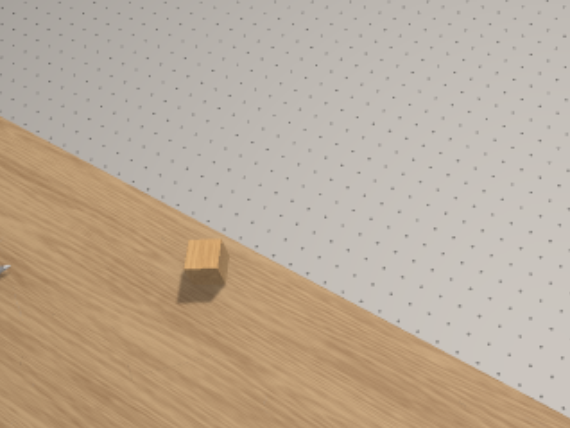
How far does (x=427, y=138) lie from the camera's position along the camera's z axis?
1435 mm

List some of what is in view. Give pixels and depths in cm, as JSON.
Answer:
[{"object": "block", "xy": [207, 262], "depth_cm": 55.8}]

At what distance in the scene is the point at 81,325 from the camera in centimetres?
57.7

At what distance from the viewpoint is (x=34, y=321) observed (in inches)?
23.08

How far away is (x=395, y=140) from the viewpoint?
1446mm

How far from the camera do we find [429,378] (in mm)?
507

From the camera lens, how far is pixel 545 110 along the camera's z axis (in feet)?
4.663
